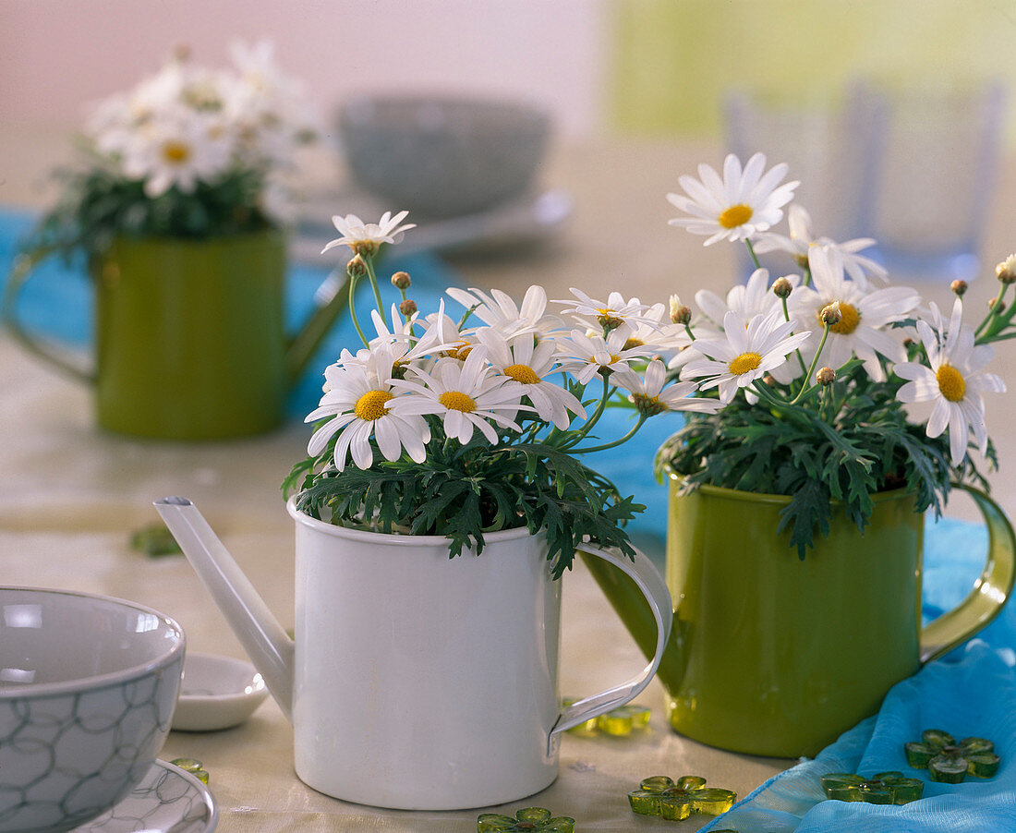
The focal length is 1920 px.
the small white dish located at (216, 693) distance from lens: 67.9cm
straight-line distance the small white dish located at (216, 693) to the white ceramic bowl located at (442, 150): 65.2cm
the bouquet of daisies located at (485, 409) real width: 12.8cm
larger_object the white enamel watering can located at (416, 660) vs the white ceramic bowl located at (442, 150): the white enamel watering can
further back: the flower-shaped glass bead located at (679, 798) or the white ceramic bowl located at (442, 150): the white ceramic bowl
